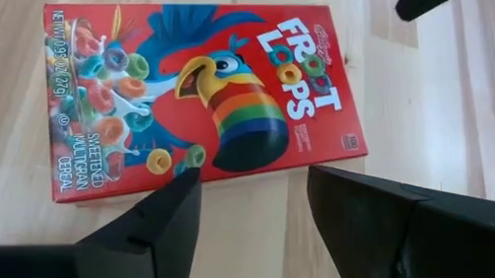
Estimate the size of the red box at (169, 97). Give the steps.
True size ~ 12.2 cm
Endpoints: (48, 104), (349, 89)
Size in pixels = sqrt((349 - 48)**2 + (104 - 89)**2) = 301 px
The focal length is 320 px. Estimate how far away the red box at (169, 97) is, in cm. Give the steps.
Distance from the camera = focal length * true size / size in pixels = 320 * 12.2 / 301 = 13.0 cm
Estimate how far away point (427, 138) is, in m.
0.199
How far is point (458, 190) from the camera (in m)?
0.194
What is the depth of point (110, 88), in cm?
11.6
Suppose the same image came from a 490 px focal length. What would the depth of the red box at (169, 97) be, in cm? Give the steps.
Distance from the camera = focal length * true size / size in pixels = 490 * 12.2 / 301 = 19.9 cm
